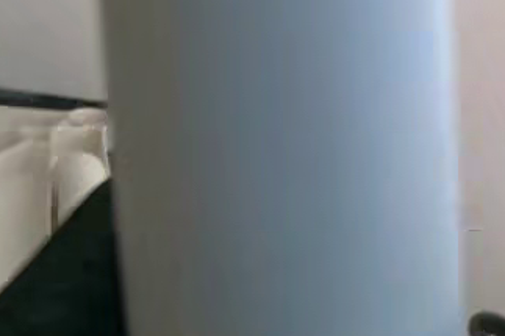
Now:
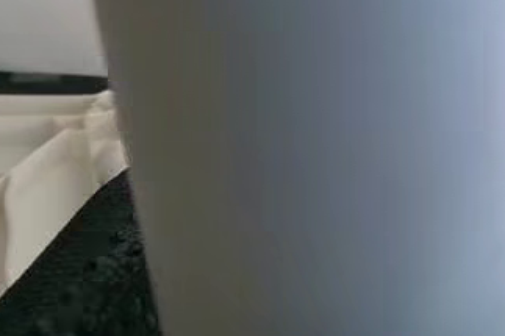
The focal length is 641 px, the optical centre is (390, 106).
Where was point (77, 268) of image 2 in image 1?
on the gripper
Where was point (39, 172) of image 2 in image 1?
out of view
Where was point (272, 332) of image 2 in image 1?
out of view
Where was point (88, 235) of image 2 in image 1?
on the gripper
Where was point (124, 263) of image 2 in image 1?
on the gripper
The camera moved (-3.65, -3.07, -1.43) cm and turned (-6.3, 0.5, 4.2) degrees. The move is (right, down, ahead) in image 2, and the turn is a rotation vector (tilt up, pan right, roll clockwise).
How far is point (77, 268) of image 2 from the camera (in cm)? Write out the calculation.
Match in image 1: it moves with the camera, so can't triangulate
Estimated depth ≈ 6.6 cm
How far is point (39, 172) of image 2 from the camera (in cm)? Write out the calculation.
Match in image 1: out of view, so can't triangulate
Estimated depth ≈ 56.3 cm
